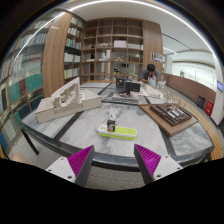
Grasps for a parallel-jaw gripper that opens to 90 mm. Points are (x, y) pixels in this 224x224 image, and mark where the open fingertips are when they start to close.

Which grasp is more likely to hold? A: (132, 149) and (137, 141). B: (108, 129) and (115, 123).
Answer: B

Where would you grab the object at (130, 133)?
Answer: [[106, 123], [117, 125]]

